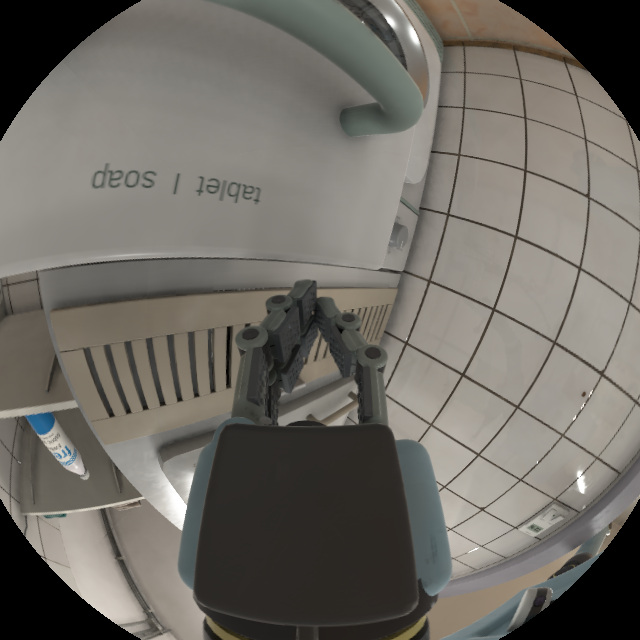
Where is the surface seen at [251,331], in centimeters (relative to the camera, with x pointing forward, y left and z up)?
(9.4, 3.0, -0.5)

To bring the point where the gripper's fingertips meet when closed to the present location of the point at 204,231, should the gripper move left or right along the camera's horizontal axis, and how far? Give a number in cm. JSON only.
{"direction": "left", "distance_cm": 2.9}

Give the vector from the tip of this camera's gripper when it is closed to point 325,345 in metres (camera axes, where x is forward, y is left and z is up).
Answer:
(0.226, -0.012, -0.047)

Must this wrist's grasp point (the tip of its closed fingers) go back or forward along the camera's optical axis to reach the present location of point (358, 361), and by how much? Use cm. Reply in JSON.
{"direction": "back", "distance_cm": 4.5}

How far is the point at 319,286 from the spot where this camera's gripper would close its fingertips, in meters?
0.173

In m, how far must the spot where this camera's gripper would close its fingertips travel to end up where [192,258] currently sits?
0.133

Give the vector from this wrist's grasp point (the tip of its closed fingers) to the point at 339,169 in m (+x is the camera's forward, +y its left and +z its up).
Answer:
(-0.073, -0.011, 0.055)

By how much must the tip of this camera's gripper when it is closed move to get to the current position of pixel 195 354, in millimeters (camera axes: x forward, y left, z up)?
(62, 130, -41)

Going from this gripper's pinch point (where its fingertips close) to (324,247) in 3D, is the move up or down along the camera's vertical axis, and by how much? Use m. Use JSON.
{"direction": "up", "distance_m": 0.025}

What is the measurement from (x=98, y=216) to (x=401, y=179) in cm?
13.4

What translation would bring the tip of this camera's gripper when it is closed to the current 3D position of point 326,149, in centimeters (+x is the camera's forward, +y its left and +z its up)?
(-8.2, -0.5, 5.8)

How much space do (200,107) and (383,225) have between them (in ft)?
0.329

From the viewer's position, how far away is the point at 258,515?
0.85 inches

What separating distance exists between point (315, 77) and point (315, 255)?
2.86 inches

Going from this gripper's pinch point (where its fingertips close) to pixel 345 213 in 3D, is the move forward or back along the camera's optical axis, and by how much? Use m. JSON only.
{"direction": "back", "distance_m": 0.060}

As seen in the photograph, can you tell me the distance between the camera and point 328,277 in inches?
12.52

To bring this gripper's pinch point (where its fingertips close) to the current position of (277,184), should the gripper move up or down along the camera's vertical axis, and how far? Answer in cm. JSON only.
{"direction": "up", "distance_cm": 3.9}

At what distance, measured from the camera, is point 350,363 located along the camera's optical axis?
106mm

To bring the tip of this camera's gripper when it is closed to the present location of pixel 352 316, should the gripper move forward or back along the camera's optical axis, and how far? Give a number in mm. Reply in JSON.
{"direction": "back", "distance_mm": 22}

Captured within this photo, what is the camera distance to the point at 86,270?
0.340 ft
